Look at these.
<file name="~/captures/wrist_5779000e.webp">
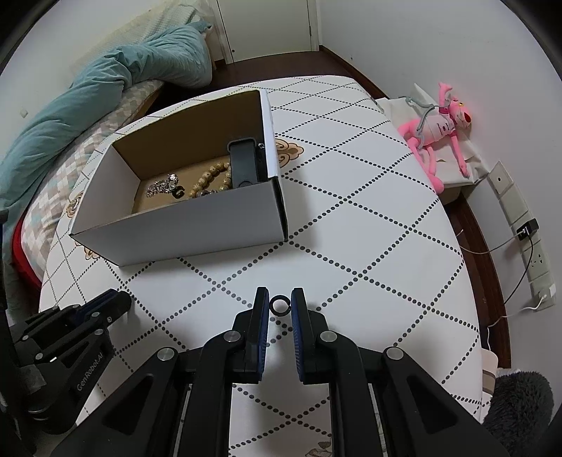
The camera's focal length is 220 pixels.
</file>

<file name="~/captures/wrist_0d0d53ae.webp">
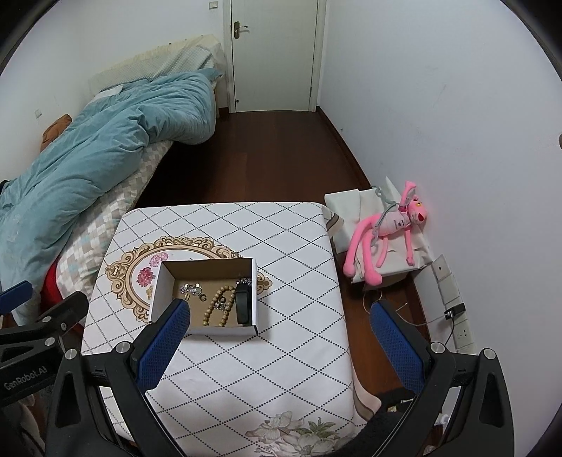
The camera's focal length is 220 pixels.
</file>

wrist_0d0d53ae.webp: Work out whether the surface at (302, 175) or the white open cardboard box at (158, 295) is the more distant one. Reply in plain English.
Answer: Looks like the surface at (302, 175).
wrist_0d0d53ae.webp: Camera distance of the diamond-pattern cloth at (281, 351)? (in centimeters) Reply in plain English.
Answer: Depth: 33.3 centimetres.
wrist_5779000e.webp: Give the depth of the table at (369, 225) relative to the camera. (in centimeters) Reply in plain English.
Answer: It's 16.4 centimetres away.
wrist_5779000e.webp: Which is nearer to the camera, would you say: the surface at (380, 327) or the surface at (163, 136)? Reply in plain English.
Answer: The nearer one is the surface at (380, 327).
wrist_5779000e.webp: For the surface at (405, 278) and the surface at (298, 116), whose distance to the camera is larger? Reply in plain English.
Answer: Farther: the surface at (298, 116)
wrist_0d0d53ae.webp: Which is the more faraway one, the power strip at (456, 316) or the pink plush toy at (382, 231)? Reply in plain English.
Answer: The pink plush toy, by depth.
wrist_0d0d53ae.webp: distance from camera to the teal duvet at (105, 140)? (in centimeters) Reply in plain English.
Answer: Looks like 48.0 centimetres.
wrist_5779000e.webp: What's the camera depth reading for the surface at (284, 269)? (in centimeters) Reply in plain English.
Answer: It's about 15.7 centimetres away.
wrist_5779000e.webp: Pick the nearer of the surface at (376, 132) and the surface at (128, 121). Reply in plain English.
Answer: The surface at (376, 132), I think.
